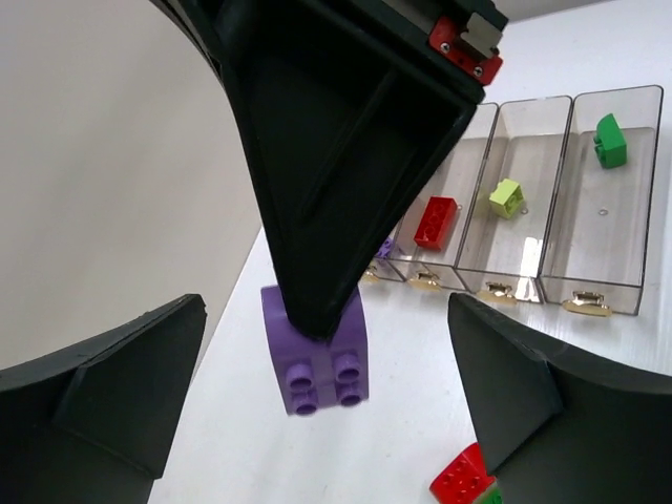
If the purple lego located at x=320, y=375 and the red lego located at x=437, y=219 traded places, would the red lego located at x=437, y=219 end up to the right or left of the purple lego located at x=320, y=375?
left
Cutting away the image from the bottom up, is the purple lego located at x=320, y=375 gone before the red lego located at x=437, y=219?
yes
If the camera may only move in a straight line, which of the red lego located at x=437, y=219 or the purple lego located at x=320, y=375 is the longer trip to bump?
the red lego
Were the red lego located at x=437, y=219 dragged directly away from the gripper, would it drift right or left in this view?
right
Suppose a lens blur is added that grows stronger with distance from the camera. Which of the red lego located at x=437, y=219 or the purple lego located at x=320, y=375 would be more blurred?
the red lego
